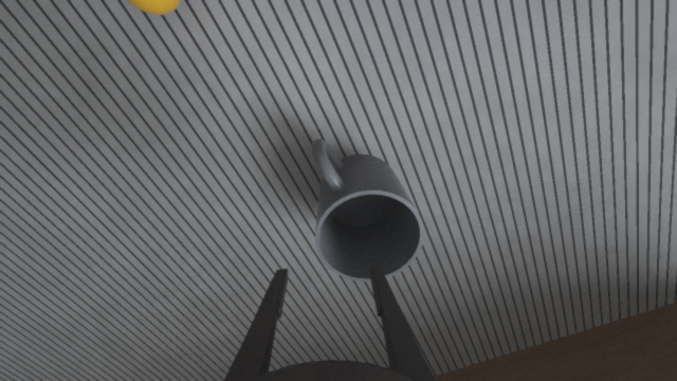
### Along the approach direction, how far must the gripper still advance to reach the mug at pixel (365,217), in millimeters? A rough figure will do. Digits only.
129

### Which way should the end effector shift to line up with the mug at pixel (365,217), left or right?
right

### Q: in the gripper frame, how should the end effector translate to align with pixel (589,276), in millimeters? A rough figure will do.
right 320; down 134

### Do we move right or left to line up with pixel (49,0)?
left

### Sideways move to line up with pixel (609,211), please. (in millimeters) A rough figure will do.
right 306

